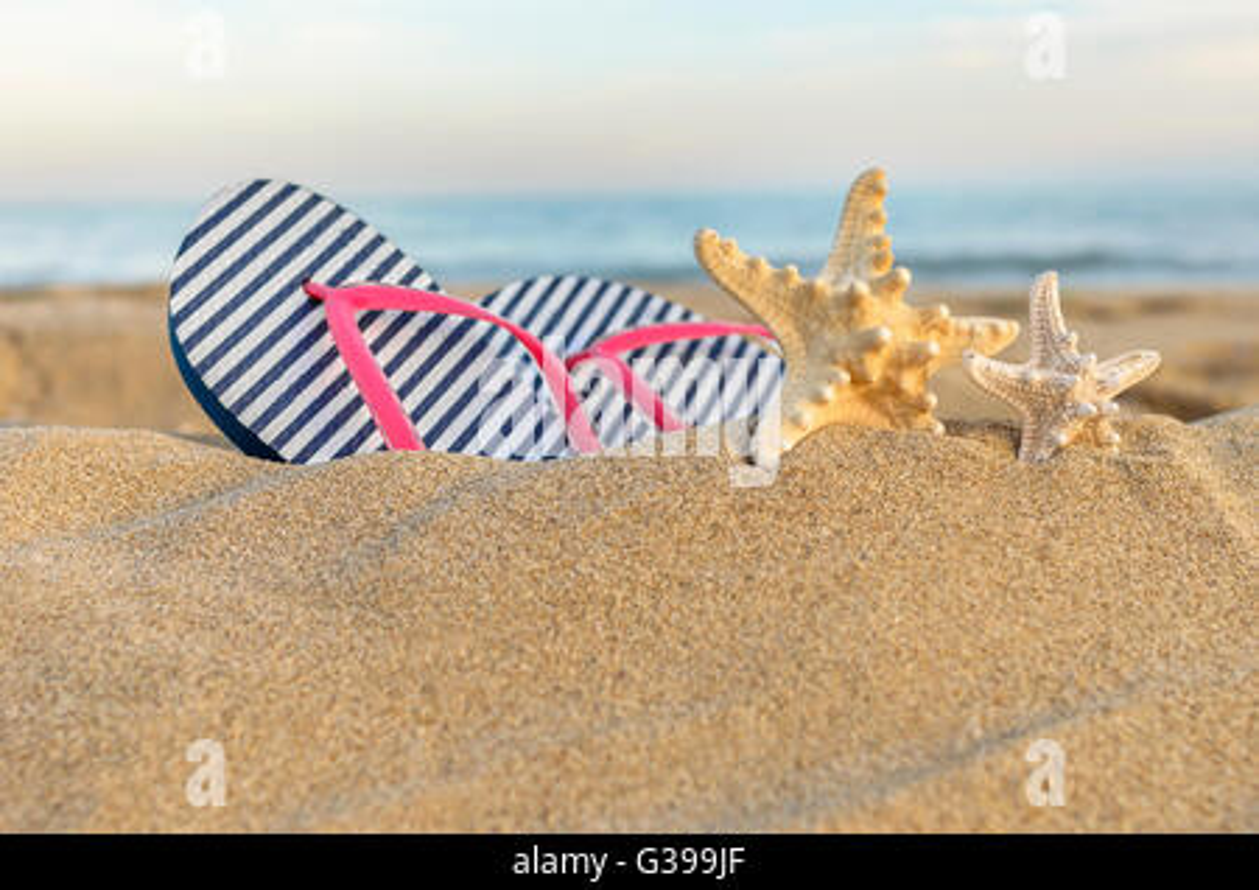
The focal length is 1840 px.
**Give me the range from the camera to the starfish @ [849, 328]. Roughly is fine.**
27 in.

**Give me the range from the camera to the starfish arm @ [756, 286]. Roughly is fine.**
27 in.

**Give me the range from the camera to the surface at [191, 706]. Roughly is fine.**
23 in.

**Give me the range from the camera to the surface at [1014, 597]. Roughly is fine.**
25 in.

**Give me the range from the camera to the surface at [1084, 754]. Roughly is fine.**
22 in.

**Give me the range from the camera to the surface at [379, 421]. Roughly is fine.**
32 in.

